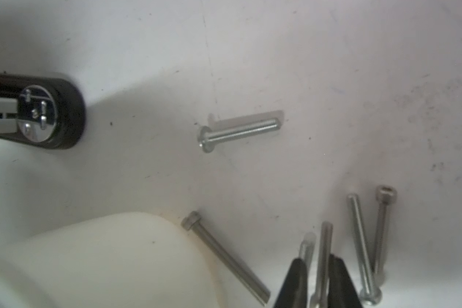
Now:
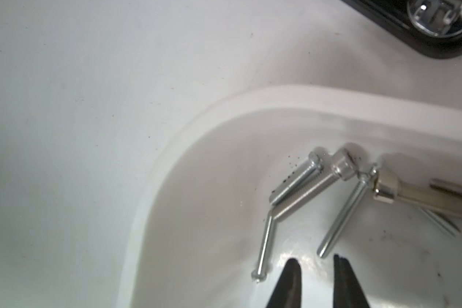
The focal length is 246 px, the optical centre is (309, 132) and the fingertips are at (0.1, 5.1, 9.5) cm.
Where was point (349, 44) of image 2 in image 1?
[25, 162]
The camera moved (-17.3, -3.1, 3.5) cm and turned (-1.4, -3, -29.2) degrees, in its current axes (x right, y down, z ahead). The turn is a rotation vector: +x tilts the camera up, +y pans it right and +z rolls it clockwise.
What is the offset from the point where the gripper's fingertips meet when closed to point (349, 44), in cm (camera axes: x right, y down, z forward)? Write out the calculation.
Match in image 1: (25, 162)
Lens distortion: small
With the camera's turn undone = (25, 162) rotated by (1.4, 3, 29.2) degrees = (73, 23)
Shift in x = 73 - 349 = -276 px
Pixels from centre = 73 - 309 = -236 px
Depth = (focal length * move right - pixels from centre * move ahead) / shift = (246 * (-17.3) - (-236) * 3.5) / (-276) = (-4255.8 - (-826)) / (-276) = -3429.8 / (-276) = 12.4 cm
Right of the camera ~ 2.0 cm
Down from the camera ~ -4.1 cm
From the fingertips = (right, down, depth) - fingertips = (2.0, -4.1, 12.4) - (0.1, 5.1, 9.5) = (1.9, -9.2, 2.9) cm
Is that point where the fingertips would close? no
